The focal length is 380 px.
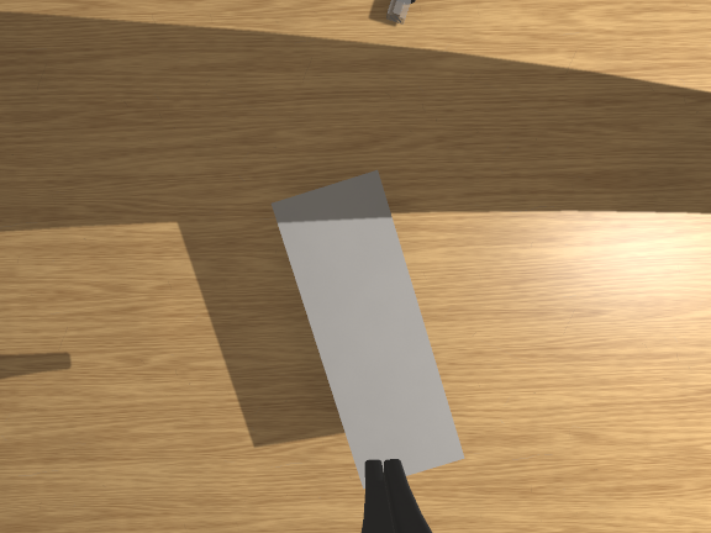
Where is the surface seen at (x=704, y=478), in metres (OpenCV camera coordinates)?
(0.247, 0.150, 0.276)

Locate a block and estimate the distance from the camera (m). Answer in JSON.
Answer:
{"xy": [368, 325], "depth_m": 0.196}

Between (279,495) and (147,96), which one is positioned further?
(279,495)

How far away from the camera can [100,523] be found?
262 mm

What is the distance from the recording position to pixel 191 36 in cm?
24.0

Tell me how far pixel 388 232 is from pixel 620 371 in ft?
0.67

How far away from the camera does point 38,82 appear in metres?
0.24

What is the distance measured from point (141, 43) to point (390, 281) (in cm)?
22.4

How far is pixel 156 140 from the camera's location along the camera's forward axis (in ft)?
0.80

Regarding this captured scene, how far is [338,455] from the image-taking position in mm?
265

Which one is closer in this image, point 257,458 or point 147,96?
point 147,96

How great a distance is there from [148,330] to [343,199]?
0.17m

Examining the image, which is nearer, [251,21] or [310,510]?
[251,21]

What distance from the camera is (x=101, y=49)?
9.39 inches

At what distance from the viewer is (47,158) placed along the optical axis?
0.795 ft

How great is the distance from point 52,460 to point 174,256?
0.554 feet

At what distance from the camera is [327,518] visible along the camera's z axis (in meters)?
0.27

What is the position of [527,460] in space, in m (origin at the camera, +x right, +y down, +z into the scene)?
(0.121, 0.137, 0.270)
